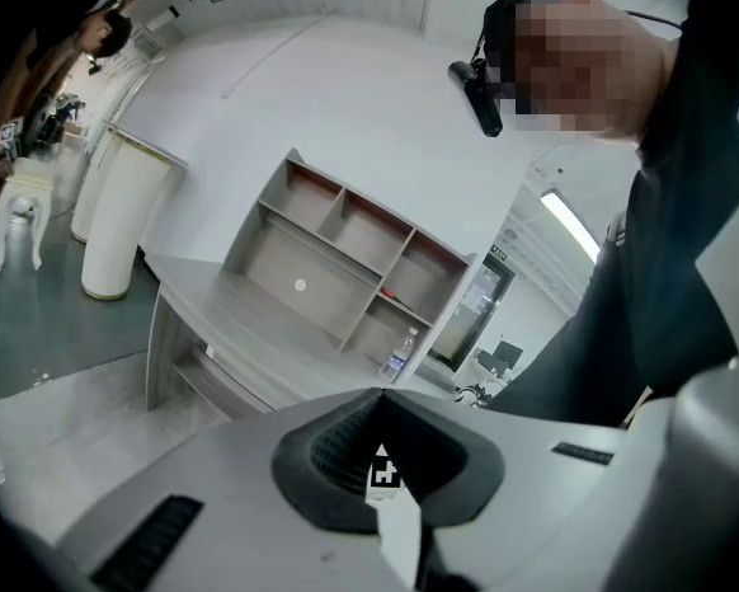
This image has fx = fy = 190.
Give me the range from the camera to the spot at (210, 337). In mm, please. 400 mm
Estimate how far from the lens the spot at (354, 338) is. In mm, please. 824 mm
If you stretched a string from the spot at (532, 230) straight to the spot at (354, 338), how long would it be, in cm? 284.6 cm
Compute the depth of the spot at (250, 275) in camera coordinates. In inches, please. 32.9 in
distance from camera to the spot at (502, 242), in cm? 286.1 cm
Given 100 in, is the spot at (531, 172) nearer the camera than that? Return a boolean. true
